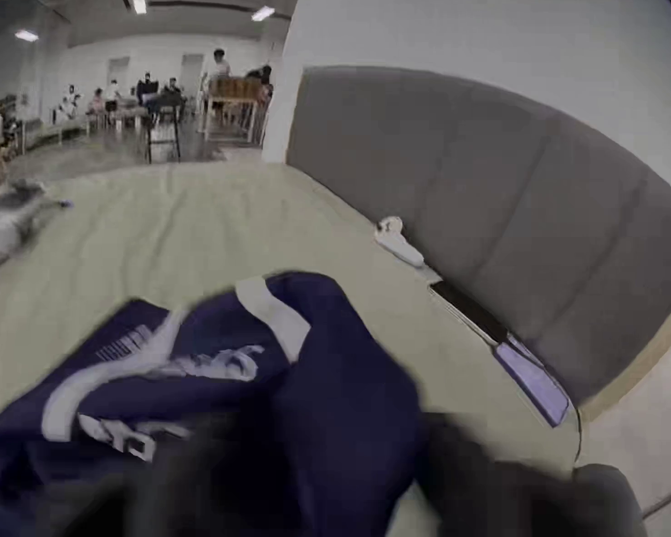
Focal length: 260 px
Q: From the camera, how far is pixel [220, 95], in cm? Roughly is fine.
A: I'd estimate 315 cm.
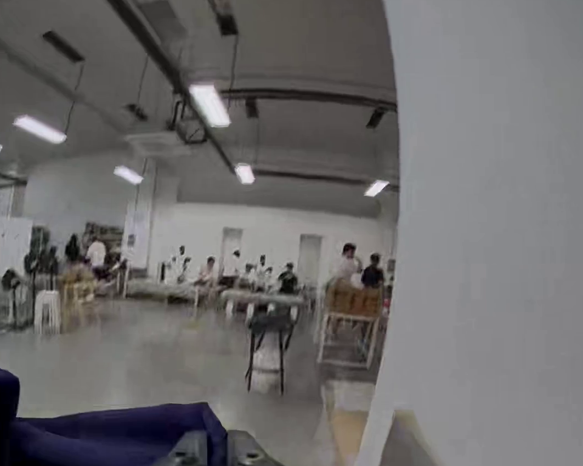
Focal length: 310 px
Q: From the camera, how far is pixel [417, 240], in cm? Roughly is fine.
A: I'd estimate 90 cm.
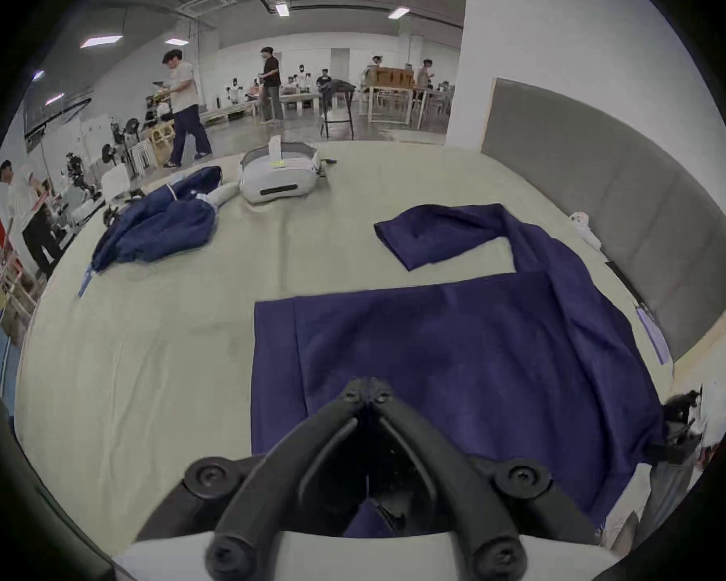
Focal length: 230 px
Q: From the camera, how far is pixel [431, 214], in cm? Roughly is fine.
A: I'd estimate 38 cm.
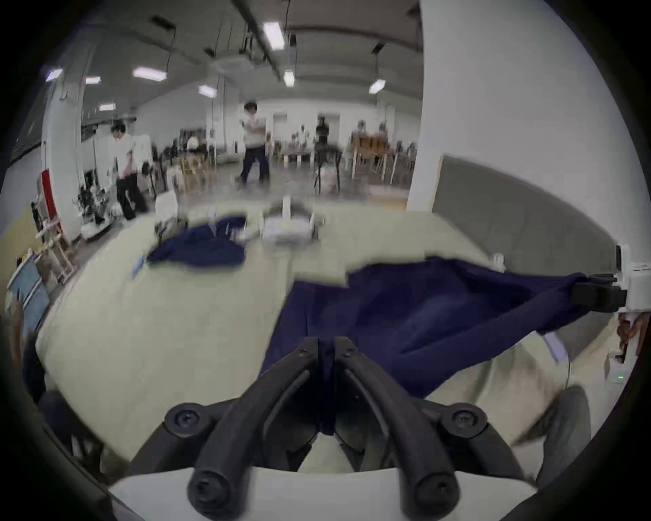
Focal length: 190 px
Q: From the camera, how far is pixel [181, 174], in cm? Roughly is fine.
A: I'd estimate 317 cm.
